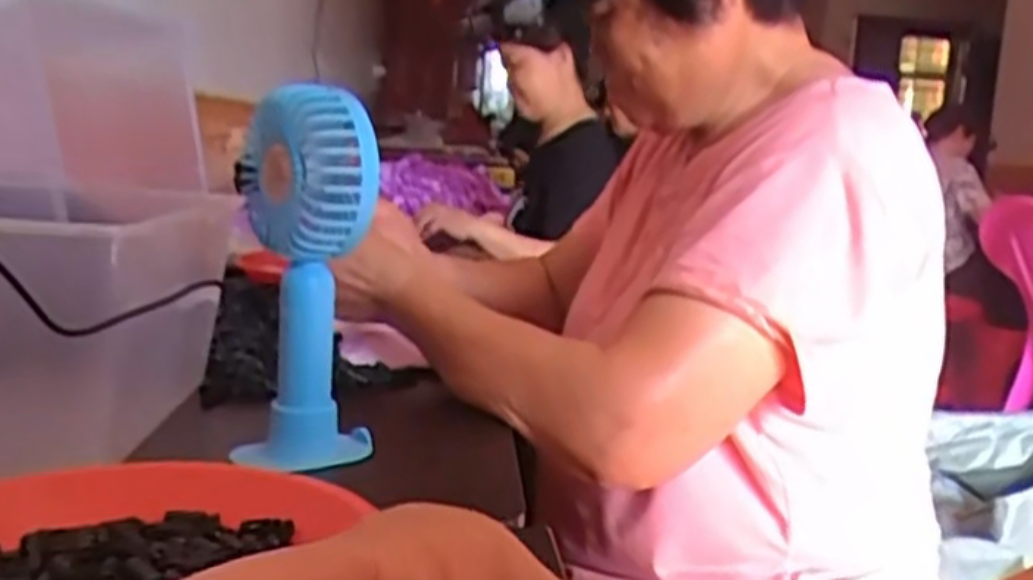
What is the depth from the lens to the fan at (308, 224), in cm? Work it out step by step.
Edge pixels: (311, 83), (301, 472)
Real size across the line of sight ≈ 23.2 cm
Size in pixels = sqrt((311 - 301)^2 + (472 - 83)^2) = 389 px
Focal length ≈ 1010 px
Distance = focal length * real size / size in pixels = 1010 * 23.2 / 389 = 60.2 cm
